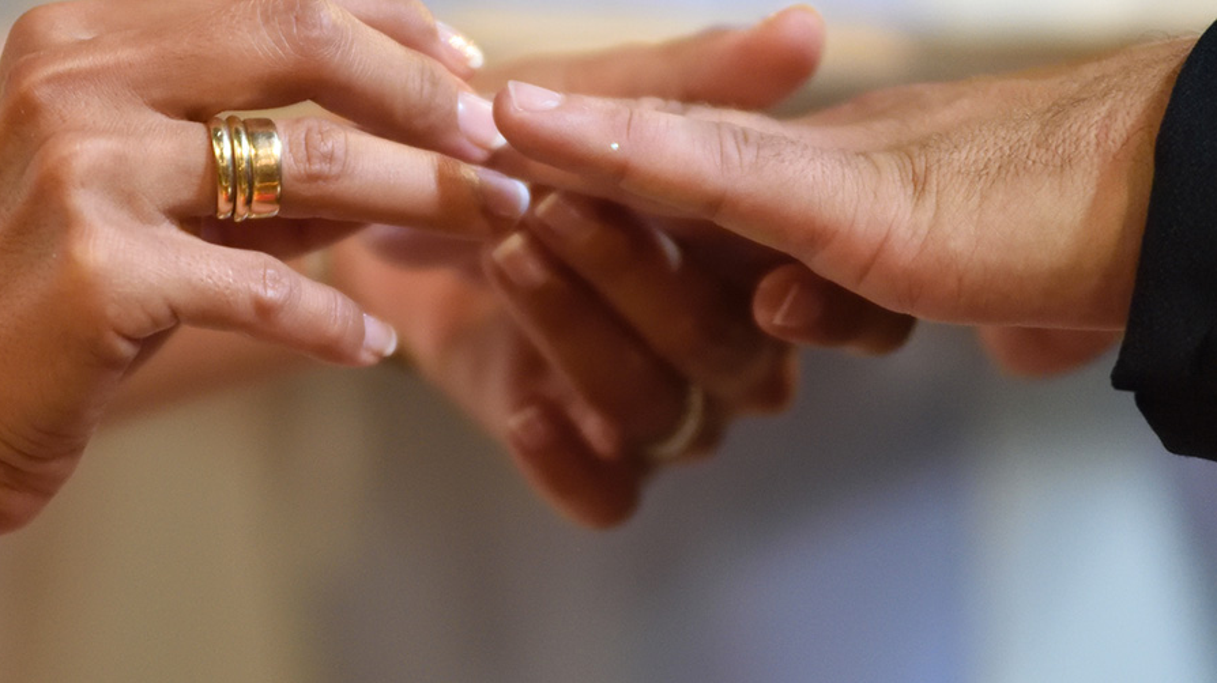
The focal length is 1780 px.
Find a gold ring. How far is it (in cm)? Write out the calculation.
Position in the image: (245, 168)
Edge pixels: (241, 120), (252, 218)
Span in pixels = √((252 - 241)² + (218 - 120)²) = 99 px
Actual span ≈ 1.9 cm
Distance = focal length · actual span / span in pixels = 1780 · 1.9 / 99 = 34.2 cm
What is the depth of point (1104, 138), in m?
0.34
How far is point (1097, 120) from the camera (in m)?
0.34
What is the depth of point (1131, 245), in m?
0.33
